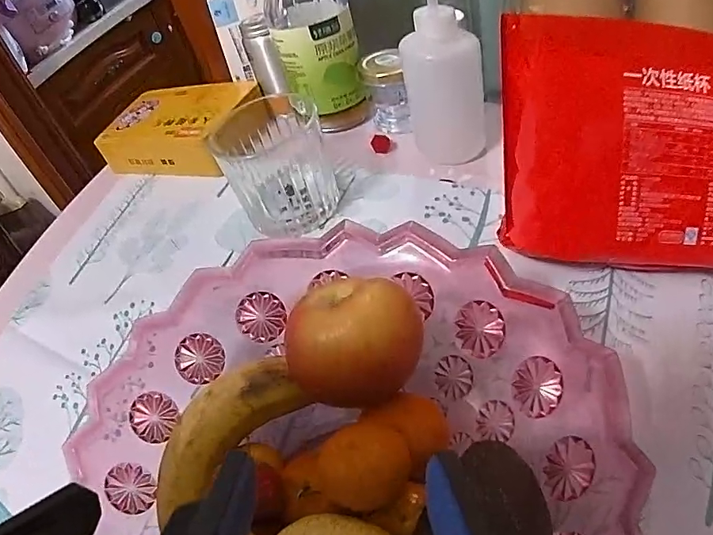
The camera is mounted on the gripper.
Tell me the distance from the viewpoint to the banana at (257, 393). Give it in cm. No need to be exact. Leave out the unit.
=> 25
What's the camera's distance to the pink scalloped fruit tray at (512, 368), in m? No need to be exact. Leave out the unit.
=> 0.23
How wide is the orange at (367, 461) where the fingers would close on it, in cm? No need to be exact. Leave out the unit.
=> 4
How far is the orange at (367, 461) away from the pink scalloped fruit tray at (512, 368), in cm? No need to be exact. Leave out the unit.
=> 9
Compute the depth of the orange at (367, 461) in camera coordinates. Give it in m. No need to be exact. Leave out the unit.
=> 0.20
